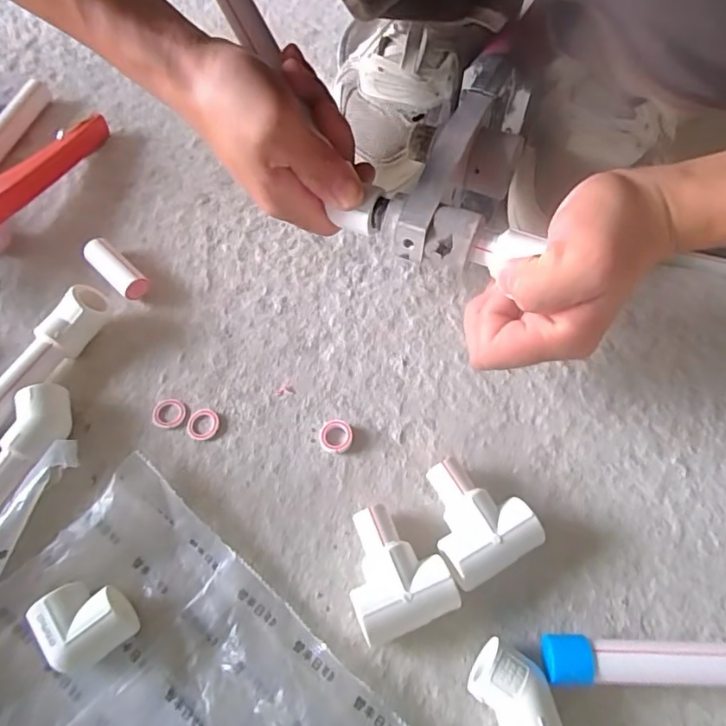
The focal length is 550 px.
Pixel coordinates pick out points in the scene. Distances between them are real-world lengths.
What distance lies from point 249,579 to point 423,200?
23.8cm

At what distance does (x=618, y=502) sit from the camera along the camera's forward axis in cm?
33.6

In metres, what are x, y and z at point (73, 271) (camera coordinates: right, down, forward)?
(-0.219, -0.069, 0.415)

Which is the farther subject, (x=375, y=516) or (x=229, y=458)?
(x=229, y=458)

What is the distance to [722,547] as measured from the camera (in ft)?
1.061

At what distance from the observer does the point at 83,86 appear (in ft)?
1.688

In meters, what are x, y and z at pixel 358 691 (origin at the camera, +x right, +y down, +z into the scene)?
(-0.002, 0.169, 0.282)

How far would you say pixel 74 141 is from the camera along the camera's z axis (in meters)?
0.447

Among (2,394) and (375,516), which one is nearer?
(375,516)

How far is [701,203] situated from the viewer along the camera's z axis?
0.264 meters

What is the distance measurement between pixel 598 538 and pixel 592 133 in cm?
27.6

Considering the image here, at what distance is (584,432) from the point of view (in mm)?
356

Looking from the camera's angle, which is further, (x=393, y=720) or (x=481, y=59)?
(x=481, y=59)

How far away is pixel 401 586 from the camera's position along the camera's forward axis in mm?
285

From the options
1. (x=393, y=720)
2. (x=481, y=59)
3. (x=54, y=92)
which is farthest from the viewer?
(x=54, y=92)

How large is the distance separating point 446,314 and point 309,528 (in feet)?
0.580

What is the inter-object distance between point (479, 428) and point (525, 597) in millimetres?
103

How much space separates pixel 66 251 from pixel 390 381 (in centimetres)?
27.3

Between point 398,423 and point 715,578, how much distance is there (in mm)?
204

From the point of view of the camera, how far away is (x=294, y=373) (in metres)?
0.375

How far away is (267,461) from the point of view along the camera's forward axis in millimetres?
347

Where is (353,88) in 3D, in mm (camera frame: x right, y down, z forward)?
(-7, -219, 437)

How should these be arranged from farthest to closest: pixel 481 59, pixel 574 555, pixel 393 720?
pixel 481 59 → pixel 574 555 → pixel 393 720
